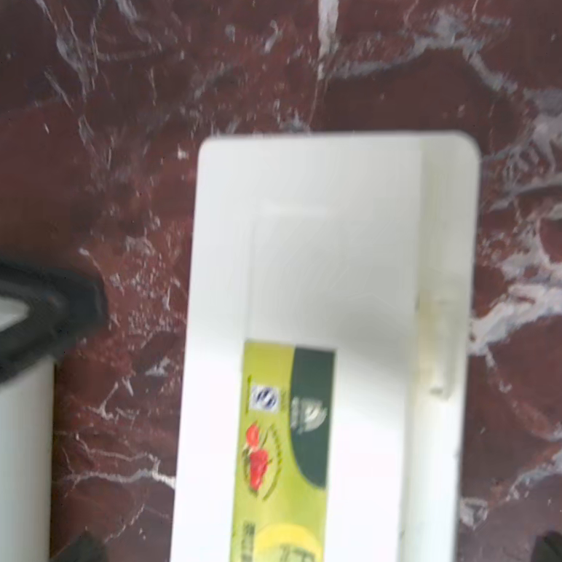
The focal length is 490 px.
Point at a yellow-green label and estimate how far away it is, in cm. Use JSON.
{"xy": [285, 398], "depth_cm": 15.3}
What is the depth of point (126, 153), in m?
0.286
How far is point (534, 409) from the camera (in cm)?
21.0
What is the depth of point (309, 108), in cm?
25.0
